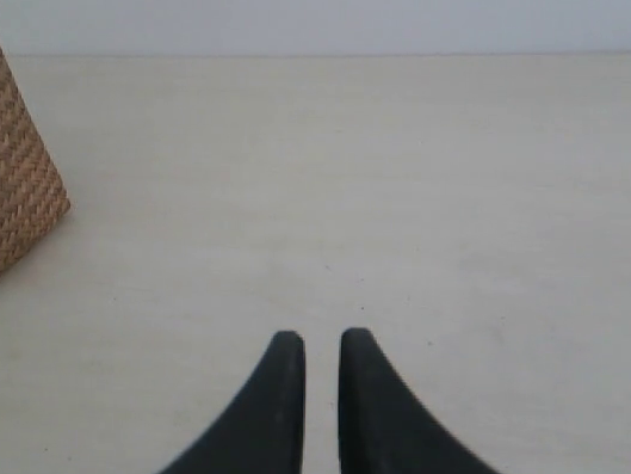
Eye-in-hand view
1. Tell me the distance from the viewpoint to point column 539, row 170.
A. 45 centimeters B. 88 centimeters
A
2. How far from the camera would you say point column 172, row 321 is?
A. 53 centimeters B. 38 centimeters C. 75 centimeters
B
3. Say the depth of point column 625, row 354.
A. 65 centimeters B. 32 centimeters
B
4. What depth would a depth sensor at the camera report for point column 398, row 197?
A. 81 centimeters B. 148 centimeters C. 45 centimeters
C
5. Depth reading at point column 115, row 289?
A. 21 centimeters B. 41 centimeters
B
